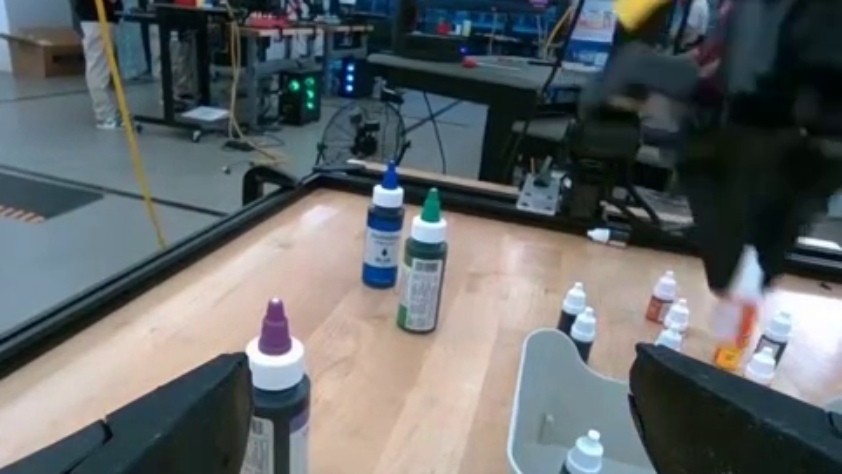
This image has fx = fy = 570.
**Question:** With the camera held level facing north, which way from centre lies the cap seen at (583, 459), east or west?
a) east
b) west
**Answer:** a

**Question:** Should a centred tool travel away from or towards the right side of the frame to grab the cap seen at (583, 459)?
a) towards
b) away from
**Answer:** a

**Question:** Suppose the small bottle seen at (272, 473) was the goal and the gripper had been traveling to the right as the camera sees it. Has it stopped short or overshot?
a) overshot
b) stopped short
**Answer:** a

